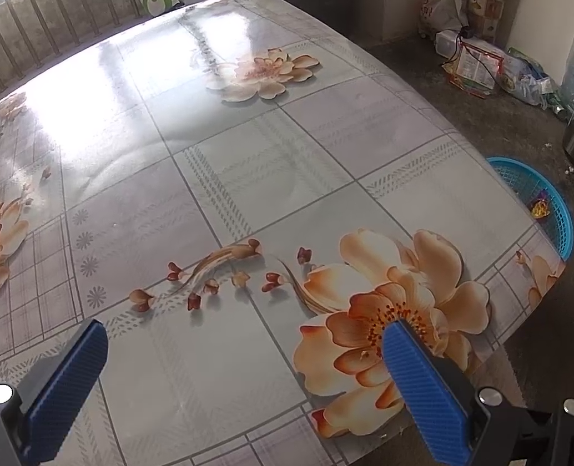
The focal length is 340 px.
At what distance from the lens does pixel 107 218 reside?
21.5cm

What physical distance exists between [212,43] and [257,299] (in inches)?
12.41

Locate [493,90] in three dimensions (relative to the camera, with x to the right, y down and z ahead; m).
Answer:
(0.783, -0.513, 1.015)

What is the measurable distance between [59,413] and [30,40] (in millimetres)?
2362

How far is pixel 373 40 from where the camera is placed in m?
1.229

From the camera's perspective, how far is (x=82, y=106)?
0.997 ft

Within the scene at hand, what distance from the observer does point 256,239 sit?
0.199 meters

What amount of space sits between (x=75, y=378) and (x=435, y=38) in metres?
1.567

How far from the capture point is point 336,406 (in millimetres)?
143

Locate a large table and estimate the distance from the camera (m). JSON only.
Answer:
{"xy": [186, 168], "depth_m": 0.236}

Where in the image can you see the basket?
(559,213)

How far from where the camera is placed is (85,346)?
84 millimetres

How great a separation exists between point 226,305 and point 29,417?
0.418 feet

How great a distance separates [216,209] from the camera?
214 millimetres

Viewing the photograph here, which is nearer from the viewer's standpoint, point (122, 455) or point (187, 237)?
point (122, 455)

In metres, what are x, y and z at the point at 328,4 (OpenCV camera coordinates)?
(0.185, -0.850, 1.065)

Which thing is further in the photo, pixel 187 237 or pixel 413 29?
pixel 413 29

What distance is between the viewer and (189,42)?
0.356 meters

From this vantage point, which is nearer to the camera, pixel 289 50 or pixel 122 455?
pixel 122 455
